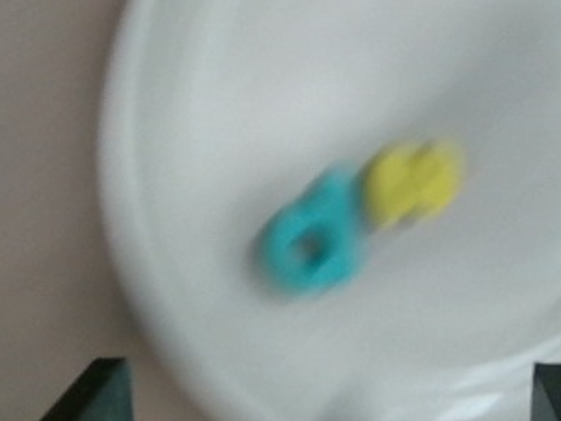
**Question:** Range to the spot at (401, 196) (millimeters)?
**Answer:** 198 millimeters

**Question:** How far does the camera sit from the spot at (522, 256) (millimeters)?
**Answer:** 218 millimeters

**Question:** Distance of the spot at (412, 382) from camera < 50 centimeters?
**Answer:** Yes

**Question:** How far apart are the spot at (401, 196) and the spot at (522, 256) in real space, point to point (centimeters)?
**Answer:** 4.9 centimeters

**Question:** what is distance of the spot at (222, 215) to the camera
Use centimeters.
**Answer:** 19.4 centimeters

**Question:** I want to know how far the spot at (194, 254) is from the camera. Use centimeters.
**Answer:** 19.1 centimeters

